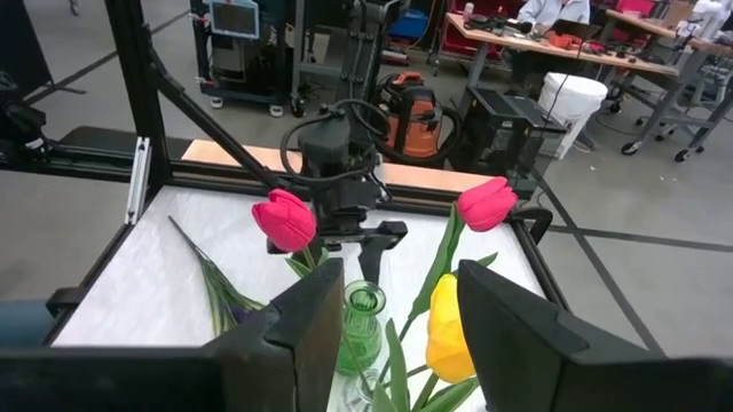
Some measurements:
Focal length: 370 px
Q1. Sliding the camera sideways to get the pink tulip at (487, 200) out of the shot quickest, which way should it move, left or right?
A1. Left.

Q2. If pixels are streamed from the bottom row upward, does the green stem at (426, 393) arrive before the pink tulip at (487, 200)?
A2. Yes.

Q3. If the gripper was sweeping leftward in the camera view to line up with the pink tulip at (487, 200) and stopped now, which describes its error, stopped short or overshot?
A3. Overshot.

